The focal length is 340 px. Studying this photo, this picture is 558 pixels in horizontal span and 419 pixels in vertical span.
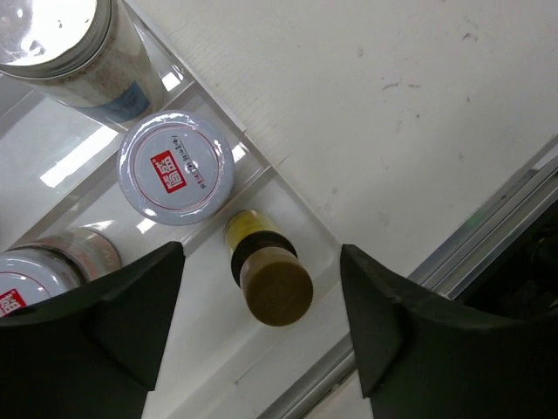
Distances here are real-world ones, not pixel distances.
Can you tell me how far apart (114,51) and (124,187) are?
66mm

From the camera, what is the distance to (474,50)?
30.3cm

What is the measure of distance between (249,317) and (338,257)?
0.304 ft

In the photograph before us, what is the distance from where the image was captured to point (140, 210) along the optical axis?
0.181 meters

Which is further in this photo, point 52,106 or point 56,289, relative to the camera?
point 52,106

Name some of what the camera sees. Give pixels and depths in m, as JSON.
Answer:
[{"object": "tiny yellow bottle", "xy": [277, 289], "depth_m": 0.136}]

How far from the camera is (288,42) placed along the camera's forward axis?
28.1 cm

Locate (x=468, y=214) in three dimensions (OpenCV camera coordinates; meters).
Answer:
(0.183, 0.001, 0.317)

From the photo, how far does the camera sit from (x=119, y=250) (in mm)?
271

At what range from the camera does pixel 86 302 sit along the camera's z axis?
0.082m

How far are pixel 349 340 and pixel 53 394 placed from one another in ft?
0.929

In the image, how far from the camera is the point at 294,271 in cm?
13.7

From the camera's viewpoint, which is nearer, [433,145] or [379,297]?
[379,297]

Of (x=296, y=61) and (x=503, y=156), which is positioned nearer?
(x=296, y=61)

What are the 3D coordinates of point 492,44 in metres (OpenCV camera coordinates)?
(0.198, -0.151, 0.305)

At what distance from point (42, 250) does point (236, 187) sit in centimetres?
14.1

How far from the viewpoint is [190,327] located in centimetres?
28.6

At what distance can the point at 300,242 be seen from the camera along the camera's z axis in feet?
0.963
